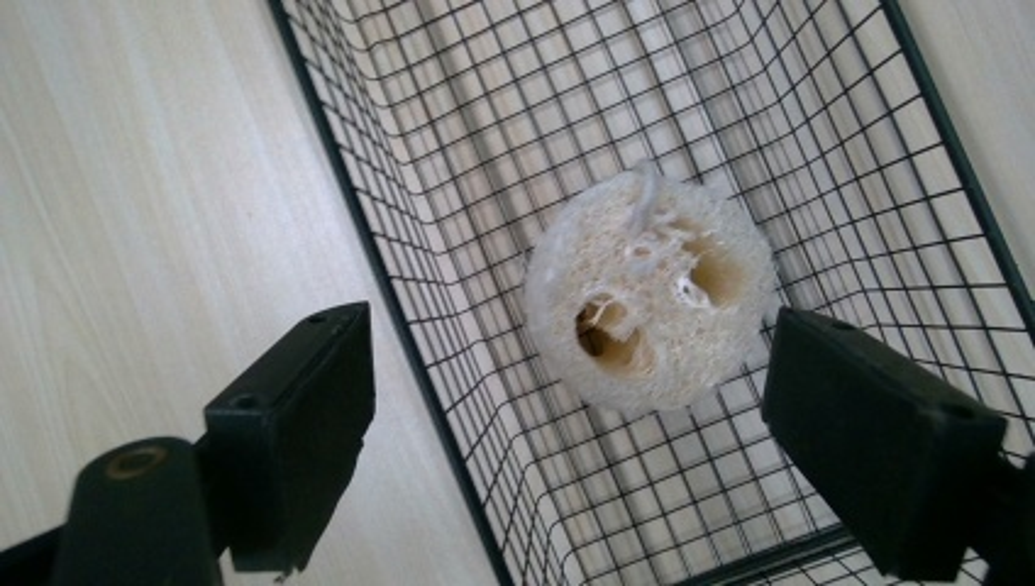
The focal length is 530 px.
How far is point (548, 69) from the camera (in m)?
0.215
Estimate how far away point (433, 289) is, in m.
0.220
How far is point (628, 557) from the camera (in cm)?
21.2
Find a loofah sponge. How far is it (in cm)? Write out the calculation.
Pixel: (655, 291)
Endpoints: (541, 355), (754, 226)
Span in the image = sqrt((754 - 541)**2 + (355 - 226)**2) = 249 px
Actual span ~ 6.0 cm
Depth = focal length * actual span / span in the image = 530 * 6.0 / 249 = 12.8 cm
